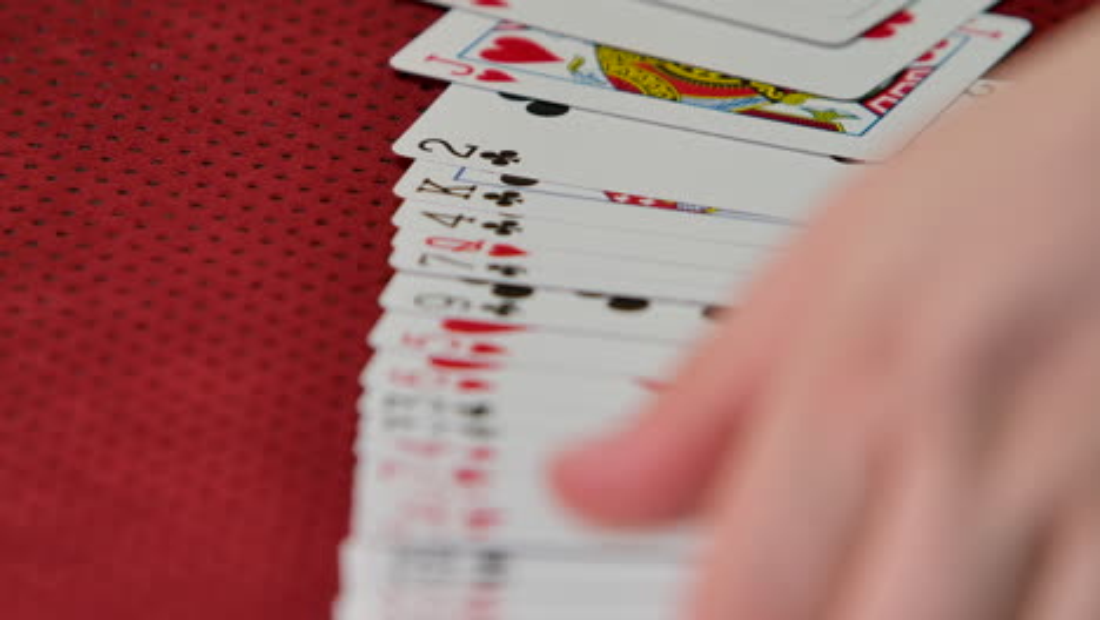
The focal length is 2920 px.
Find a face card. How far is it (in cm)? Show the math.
Position in the image: (708, 88)
Endpoints: (393, 64), (1009, 50)
Size in pixels = sqrt((1009 - 393)**2 + (64 - 50)**2) = 616 px
Real size ~ 10.2 cm
Distance = focal length * real size / size in pixels = 2920 * 10.2 / 616 = 48.4 cm
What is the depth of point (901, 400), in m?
0.303
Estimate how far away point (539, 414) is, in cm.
39.4
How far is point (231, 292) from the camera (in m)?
0.422
